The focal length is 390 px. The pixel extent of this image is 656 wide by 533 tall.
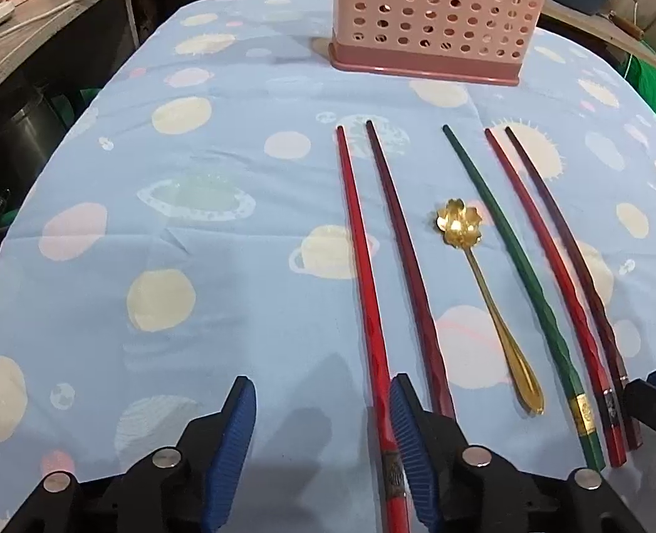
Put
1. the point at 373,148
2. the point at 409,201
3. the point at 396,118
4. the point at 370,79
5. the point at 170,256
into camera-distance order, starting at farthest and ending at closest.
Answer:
the point at 370,79 → the point at 396,118 → the point at 373,148 → the point at 409,201 → the point at 170,256

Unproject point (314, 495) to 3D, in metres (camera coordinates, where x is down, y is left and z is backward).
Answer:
(0.088, 0.005, -0.129)

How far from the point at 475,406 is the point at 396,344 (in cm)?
4.6

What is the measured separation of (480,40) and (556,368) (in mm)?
276

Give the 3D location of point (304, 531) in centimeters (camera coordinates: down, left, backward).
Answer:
(10.0, 0.9, -12.1)

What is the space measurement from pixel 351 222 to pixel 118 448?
15.9 cm

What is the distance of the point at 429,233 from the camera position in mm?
204

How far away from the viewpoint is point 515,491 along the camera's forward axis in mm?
62

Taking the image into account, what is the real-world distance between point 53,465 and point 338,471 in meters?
0.128

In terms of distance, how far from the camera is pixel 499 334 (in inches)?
6.77

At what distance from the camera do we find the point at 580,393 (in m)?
0.151

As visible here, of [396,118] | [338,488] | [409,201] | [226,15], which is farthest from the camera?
[226,15]

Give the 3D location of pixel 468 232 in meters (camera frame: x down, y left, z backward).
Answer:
(-0.019, -0.076, -0.199)

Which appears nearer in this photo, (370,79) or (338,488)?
(338,488)

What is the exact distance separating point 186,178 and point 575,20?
2.453ft

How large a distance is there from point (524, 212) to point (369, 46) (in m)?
0.189

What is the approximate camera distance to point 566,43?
0.458 m

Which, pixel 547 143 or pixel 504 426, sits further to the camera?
pixel 547 143

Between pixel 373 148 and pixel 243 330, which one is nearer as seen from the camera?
pixel 243 330

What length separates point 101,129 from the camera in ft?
0.816

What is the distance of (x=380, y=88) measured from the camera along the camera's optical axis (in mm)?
287

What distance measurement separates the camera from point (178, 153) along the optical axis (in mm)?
232

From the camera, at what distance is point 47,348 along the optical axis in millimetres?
153
